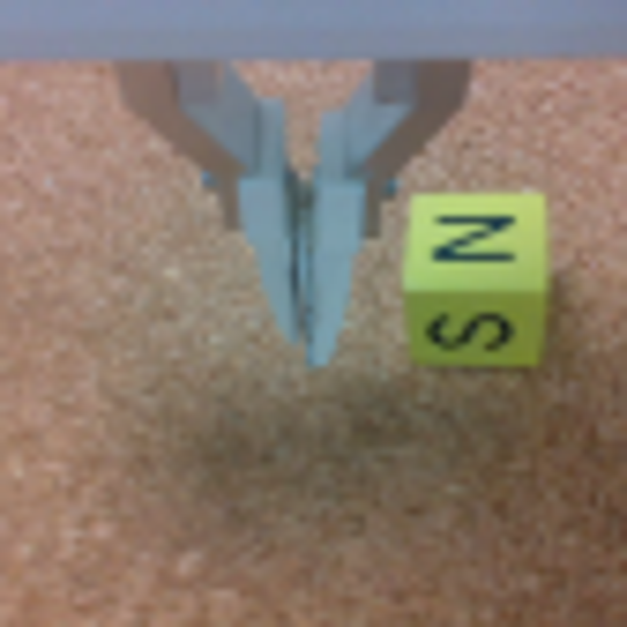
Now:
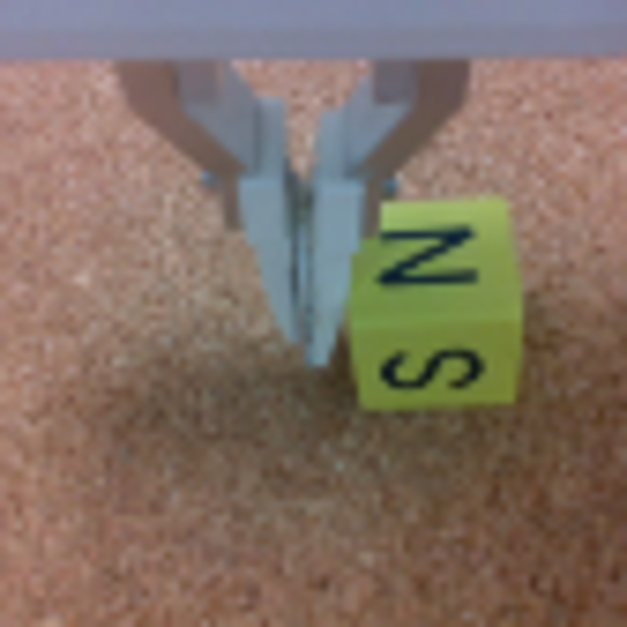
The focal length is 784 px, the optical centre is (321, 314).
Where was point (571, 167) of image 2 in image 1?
[591, 160]
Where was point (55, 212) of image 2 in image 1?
[134, 211]
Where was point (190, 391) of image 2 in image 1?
[275, 361]
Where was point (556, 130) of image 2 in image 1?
[575, 127]
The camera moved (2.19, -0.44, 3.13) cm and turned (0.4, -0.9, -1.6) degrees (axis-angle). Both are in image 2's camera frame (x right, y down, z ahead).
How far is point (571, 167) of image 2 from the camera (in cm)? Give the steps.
Match in image 1: (591, 160)
Lens distortion: small
Corrected for the turn = (591, 160) rotated by (-0.4, 0.9, 1.6) degrees = (609, 173)
Disparity in x = 609 − 571 = 38 px
Pixels from centre = 609 − 321 = 288 px
Depth = (focal length × move right − pixels from centre × move ahead) ÷ disparity = (784 × 2.19 − 288 × 3.13) ÷ 38 = (1716.96 − 901.44) ÷ 38 = 815.52 ÷ 38 = 21.5 cm
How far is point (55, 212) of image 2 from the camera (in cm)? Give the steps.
Match in image 1: (134, 211)
Lens distortion: small
Corrected for the turn = (134, 211) rotated by (-0.4, 0.9, 1.6) degrees = (150, 212)
Disparity in x = 150 − 55 = 95 px
Pixels from centre = 150 − 321 = -171 px
Depth = (focal length × move right − pixels from centre × move ahead) ÷ disparity = (784 × 2.19 − (-171) × 3.13) ÷ 95 = (1716.96 − (-535.23)) ÷ 95 = 2252.19 ÷ 95 = 23.7 cm
